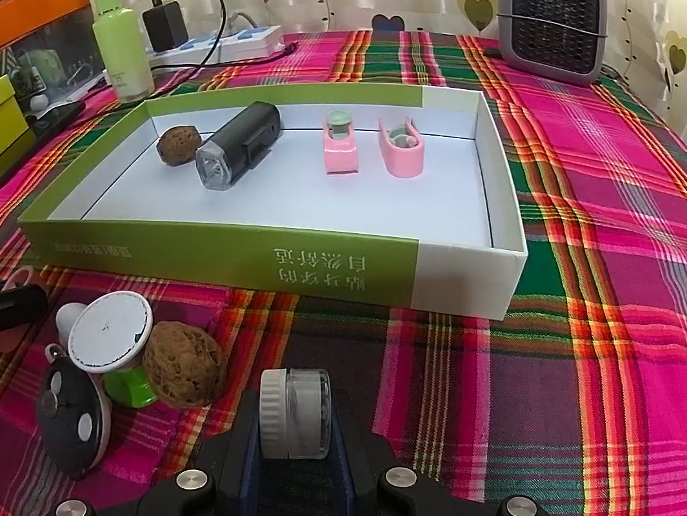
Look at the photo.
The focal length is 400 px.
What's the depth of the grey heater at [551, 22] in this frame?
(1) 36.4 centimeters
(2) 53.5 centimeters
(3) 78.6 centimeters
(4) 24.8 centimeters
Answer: (4) 24.8 centimeters
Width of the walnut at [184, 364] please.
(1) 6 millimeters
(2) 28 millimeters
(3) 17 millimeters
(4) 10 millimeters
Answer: (2) 28 millimeters
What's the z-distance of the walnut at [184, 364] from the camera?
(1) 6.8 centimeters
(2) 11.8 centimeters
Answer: (2) 11.8 centimeters
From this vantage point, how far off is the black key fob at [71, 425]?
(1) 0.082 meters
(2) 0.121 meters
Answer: (2) 0.121 meters
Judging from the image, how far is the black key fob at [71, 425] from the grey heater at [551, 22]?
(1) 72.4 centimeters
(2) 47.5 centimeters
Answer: (2) 47.5 centimeters
